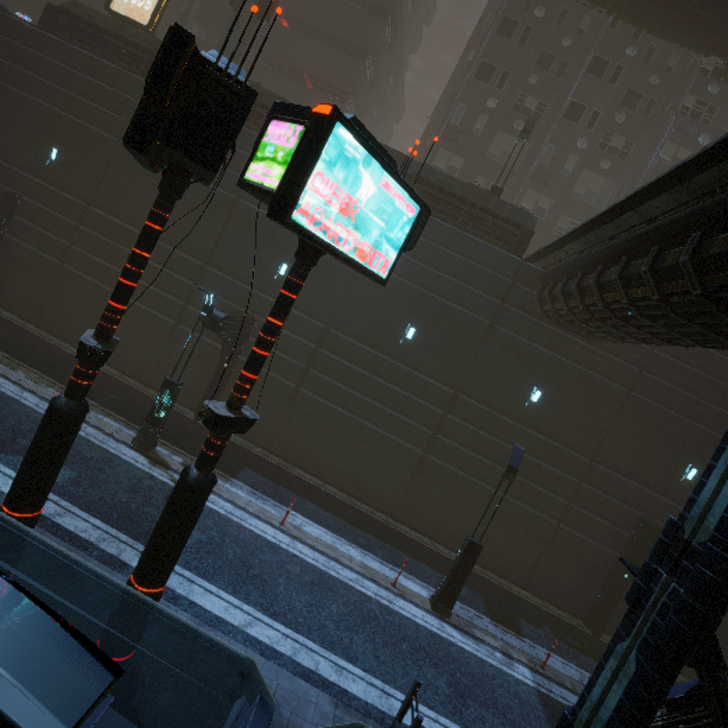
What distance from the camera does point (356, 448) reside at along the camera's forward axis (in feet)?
62.8

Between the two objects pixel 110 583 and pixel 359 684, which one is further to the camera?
pixel 359 684

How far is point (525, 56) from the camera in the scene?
2602cm

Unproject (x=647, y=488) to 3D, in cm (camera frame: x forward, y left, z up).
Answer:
(1828, -1145, -495)

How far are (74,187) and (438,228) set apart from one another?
638 inches

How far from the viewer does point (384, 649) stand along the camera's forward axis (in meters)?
11.6

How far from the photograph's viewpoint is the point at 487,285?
1784 centimetres

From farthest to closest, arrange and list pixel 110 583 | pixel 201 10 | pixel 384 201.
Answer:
1. pixel 201 10
2. pixel 110 583
3. pixel 384 201

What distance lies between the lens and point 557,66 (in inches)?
1073

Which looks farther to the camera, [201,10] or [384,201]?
[201,10]

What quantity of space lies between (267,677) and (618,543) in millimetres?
14963

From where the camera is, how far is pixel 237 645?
9.65 meters

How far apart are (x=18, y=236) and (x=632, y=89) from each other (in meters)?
35.4

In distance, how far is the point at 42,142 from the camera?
19488mm

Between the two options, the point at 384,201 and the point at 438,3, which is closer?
the point at 384,201

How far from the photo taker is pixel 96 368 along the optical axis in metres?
7.17

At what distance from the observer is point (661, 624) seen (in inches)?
217

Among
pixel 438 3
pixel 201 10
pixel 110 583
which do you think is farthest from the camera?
pixel 438 3

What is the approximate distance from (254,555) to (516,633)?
363 inches

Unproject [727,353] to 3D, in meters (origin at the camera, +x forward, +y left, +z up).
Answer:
(17.70, -14.52, 0.48)

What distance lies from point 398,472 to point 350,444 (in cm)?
229

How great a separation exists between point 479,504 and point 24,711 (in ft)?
59.8

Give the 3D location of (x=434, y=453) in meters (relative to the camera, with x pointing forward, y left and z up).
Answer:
(18.63, -2.91, -3.62)
